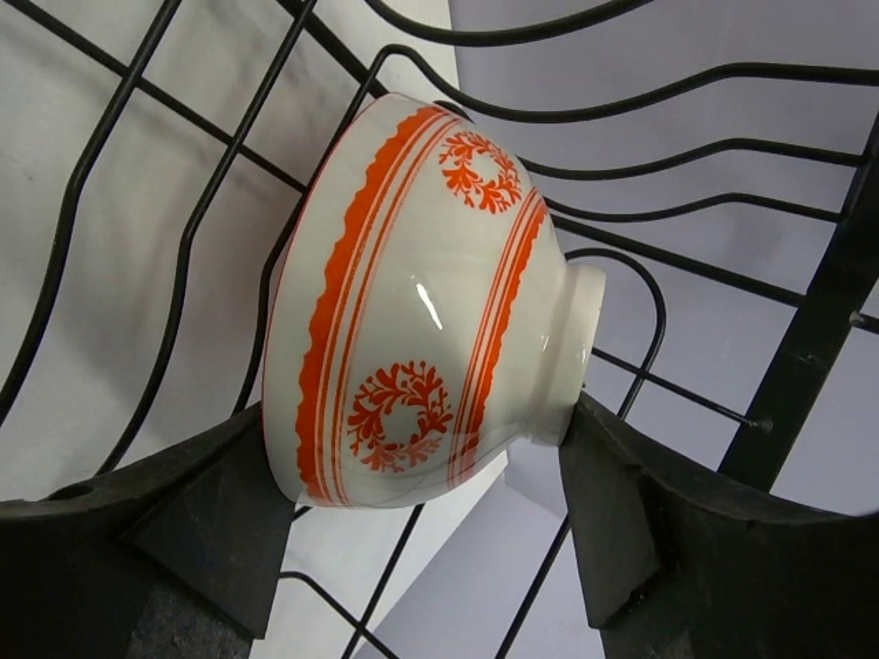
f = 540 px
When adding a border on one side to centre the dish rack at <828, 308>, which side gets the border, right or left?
right
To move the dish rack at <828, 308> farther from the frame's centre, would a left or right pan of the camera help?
left
